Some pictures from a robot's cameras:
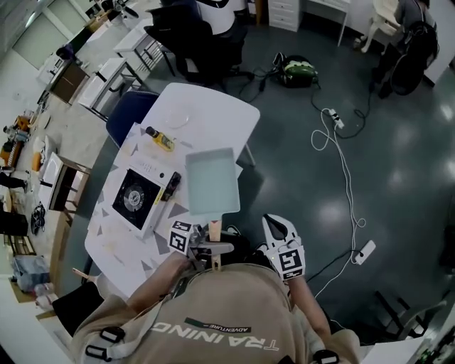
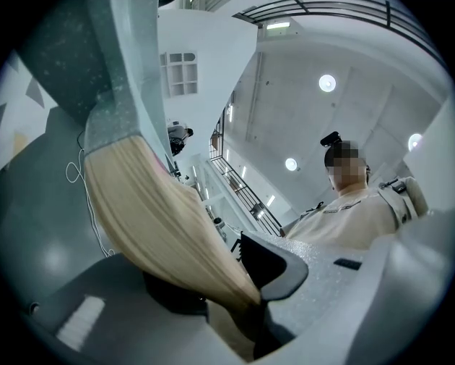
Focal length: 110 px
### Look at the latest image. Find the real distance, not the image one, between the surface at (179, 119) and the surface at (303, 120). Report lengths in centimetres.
447 cm

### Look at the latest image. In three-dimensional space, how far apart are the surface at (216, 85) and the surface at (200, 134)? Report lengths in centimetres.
154 cm

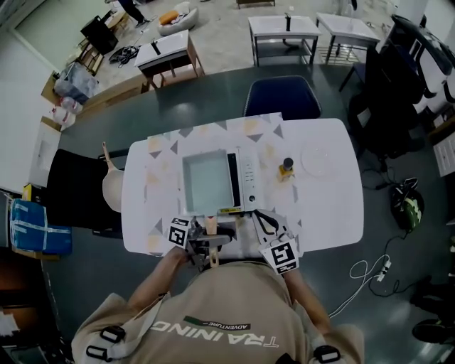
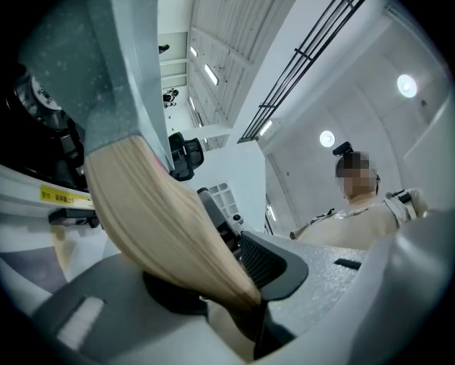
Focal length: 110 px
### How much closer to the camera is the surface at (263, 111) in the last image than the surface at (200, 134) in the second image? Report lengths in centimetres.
66 cm

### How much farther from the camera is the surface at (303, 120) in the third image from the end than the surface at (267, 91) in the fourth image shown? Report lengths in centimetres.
178 cm

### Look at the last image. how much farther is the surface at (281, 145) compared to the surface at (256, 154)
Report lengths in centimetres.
142 cm

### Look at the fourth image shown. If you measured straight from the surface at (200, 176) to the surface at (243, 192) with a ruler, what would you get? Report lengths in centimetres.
137 cm

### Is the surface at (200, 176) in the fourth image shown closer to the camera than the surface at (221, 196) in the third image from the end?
yes

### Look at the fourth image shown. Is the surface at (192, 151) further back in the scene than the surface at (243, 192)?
no

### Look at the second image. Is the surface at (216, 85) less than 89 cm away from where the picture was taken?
no

